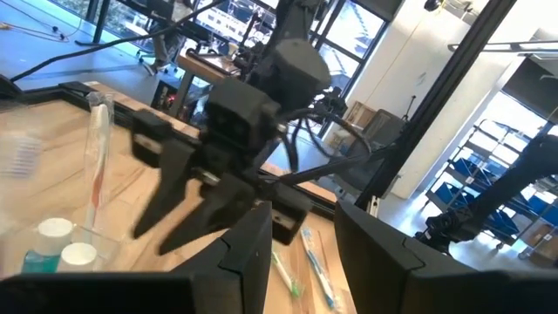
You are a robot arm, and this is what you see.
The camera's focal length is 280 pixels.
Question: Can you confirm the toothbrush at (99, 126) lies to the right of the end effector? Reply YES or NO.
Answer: NO

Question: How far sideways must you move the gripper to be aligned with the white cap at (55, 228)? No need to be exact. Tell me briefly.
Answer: Close to 186mm to the left.

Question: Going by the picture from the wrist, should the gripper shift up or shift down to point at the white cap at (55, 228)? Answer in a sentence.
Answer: The gripper should go down.

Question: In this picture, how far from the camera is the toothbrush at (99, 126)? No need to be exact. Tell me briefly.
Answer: Somewhere near 293mm.

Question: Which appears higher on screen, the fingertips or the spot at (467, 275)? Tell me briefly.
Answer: The fingertips are higher in the camera image.

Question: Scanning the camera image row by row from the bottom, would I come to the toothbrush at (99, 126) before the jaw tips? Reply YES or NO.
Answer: NO.

